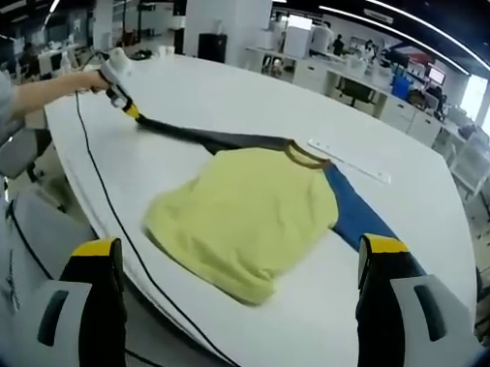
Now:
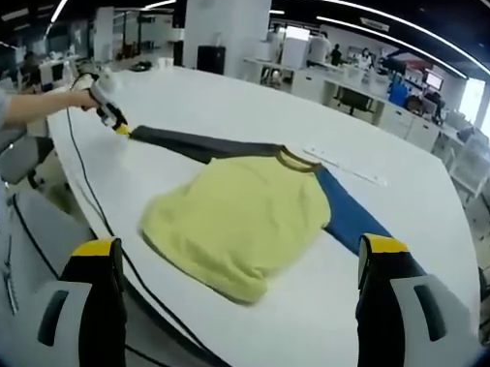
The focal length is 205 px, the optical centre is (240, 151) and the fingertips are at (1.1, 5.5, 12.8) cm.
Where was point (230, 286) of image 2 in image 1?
[238, 286]
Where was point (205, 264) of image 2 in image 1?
[212, 264]
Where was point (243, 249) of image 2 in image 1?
[249, 248]
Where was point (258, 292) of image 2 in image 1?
[265, 294]
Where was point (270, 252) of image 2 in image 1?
[277, 252]
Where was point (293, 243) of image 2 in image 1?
[299, 243]
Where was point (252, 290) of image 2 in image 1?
[258, 292]
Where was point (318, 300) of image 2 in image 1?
[322, 301]
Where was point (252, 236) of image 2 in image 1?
[258, 235]
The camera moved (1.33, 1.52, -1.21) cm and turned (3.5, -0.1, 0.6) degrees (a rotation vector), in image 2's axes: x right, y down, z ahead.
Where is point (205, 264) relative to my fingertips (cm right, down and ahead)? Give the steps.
Same point in image 1: (212, 264)
Lens distortion: large, but it mostly cancels out here
With the camera's turn undone = (212, 264) rotated by (-3.5, 0.1, -0.6) degrees = (213, 281)
Disparity in y = 281 - 264 = 17 px
Pixels from centre = 281 - 151 = 130 px
Depth = (focal length · move down - pixels from centre · move ahead) / disparity = (205 · 1.52 - 130 · (-1.21)) / 17 = (311.6 - (-157.3)) / 17 = 468.9 / 17 = 27.6 cm
Right of the camera ≈ -5.3 cm
Down from the camera ≈ 17.4 cm
From the fingertips = (right, down, depth) - fingertips = (-5.3, 17.4, 27.6) - (1.1, 5.5, 12.8) = (-6.4, 11.9, 14.8) cm
Between the fingers? no
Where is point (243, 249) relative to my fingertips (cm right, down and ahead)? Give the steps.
Same point in image 1: (249, 248)
Lens distortion: small
With the camera's turn undone = (249, 248) rotated by (-3.5, 0.1, -0.6) degrees = (251, 264)
Disparity in y = 264 - 249 = 15 px
Pixels from centre = 264 - 151 = 113 px
Depth = (focal length · move down - pixels from centre · move ahead) / disparity = (205 · 1.52 - 113 · (-1.21)) / 15 = (311.6 - (-136.73)) / 15 = 448.33 / 15 = 29.9 cm
Right of the camera ≈ 0.4 cm
Down from the camera ≈ 15.6 cm
From the fingertips = (right, down, depth) - fingertips = (0.4, 15.6, 29.9) - (1.1, 5.5, 12.8) = (-0.7, 10.1, 17.1) cm
Between the fingers? no
